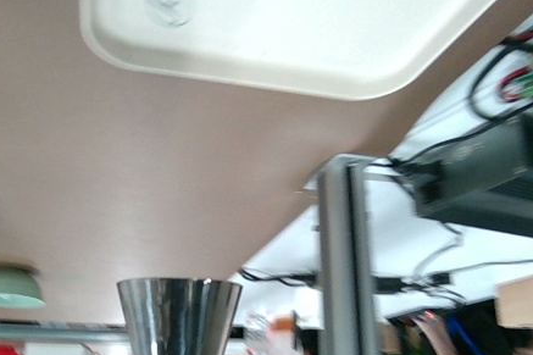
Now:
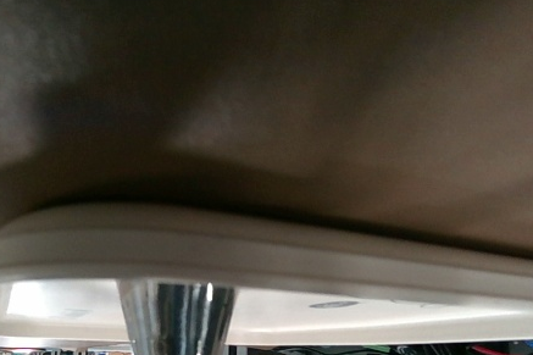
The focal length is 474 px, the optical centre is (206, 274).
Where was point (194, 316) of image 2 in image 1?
moved
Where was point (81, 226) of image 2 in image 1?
out of view
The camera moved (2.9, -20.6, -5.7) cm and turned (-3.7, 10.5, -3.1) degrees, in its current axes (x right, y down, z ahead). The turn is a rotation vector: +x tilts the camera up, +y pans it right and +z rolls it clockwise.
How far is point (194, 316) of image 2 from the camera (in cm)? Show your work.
Match in image 1: it moved, so can't triangulate
Depth ≈ 11.0 cm
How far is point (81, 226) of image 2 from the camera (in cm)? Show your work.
Match in image 1: out of view, so can't triangulate
Depth ≈ 6.9 cm
